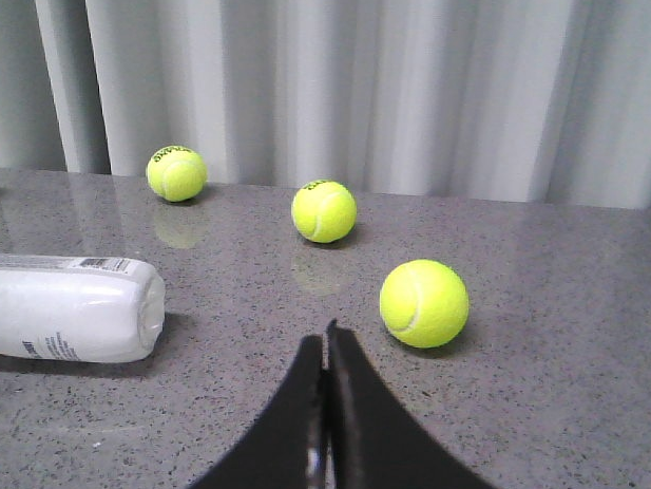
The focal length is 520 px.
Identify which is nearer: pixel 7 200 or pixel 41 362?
pixel 41 362

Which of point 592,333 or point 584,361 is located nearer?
point 584,361

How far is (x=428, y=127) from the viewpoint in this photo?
2.152 ft

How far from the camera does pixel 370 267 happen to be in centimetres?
51.5

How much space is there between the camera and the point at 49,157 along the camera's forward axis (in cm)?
74.0

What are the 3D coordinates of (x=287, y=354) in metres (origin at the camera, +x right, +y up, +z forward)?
(-0.029, -0.082, 0.394)

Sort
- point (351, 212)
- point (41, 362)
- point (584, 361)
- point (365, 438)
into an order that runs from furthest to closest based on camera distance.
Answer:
point (351, 212) > point (584, 361) > point (41, 362) > point (365, 438)

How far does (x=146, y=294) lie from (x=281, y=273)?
0.538 feet

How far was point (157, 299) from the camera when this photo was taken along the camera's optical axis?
0.380 m

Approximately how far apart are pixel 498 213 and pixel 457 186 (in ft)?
0.286

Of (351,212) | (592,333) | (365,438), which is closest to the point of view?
(365,438)

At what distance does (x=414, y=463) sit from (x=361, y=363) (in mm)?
31

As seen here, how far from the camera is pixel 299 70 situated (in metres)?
0.642

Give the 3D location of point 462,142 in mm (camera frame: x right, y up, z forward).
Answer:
(182, 136, 689)

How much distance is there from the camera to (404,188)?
0.699 metres

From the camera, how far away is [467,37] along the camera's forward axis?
623 mm

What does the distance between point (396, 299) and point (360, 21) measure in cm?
38.7

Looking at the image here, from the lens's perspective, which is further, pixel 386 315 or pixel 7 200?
pixel 7 200

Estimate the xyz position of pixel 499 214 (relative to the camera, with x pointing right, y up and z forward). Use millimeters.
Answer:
(215, 37, 646)

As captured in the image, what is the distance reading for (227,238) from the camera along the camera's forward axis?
561 mm

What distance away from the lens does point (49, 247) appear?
52.9cm

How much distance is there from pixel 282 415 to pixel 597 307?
0.459m

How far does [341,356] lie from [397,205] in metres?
0.572
